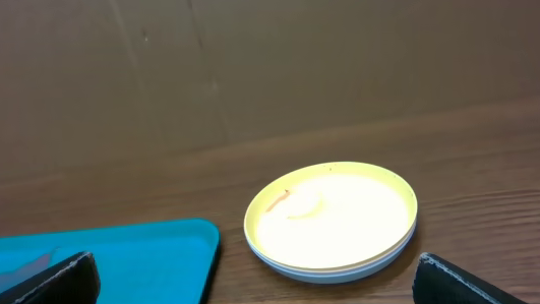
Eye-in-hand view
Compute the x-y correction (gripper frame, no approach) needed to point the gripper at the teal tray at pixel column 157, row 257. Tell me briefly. It's 116 millimeters to the left and 207 millimeters down.
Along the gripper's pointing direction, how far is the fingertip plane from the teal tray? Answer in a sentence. Depth-wise, along the approach, the teal tray lies in front of the fingers by 228 millimeters.
